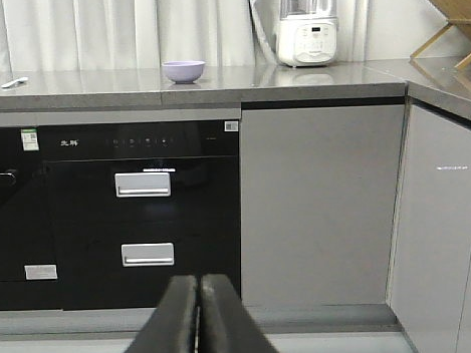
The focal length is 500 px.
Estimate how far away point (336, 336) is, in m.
1.648
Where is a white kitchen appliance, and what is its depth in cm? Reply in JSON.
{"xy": [306, 35], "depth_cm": 162.9}
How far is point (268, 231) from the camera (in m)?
1.554
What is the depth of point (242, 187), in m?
1.504
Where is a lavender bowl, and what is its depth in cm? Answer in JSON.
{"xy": [182, 72], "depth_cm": 148.2}
